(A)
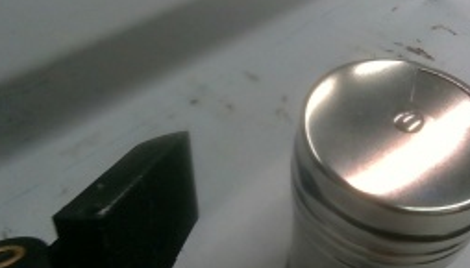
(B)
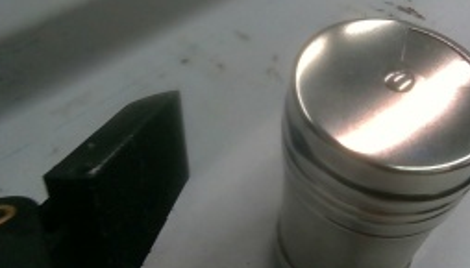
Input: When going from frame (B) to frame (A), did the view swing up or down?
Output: Up
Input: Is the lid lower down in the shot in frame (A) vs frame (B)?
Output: Yes
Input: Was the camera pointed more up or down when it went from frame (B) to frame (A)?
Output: Up
